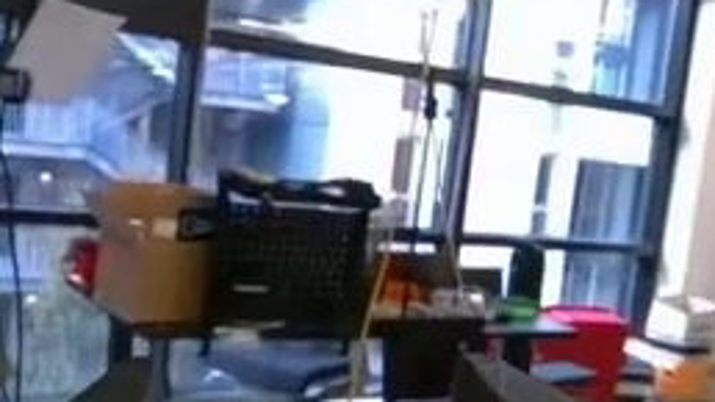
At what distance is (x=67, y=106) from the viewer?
11.320ft

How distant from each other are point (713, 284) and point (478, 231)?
162.9 centimetres

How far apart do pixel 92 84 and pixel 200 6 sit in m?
0.577

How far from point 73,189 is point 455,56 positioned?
6.764 feet

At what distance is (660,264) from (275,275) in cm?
381.2

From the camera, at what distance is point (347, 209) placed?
8.305 feet

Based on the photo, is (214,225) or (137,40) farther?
(137,40)

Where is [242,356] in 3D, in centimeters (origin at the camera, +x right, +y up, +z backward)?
(-45.1, -59.9, -342.1)

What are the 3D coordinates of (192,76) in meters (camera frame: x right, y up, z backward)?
(-0.702, 0.524, -3.743)

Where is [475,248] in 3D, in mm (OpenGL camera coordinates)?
(605, -255, -4909)

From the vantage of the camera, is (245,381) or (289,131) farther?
(289,131)

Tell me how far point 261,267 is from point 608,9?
3.468m

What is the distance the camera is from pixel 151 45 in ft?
11.905

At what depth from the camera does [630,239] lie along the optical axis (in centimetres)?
561.3

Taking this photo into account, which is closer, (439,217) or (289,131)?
(289,131)

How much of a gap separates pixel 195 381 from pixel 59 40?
1533 millimetres

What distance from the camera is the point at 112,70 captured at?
3.542m

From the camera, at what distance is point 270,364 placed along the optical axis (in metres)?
3.412

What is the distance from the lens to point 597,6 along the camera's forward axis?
5158 mm

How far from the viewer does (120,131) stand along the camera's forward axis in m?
3.594

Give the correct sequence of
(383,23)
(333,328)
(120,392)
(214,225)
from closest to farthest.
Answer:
(120,392) → (214,225) → (333,328) → (383,23)

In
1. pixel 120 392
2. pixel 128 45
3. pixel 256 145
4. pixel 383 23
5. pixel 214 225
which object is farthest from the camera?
pixel 383 23

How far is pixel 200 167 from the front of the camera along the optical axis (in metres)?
3.840
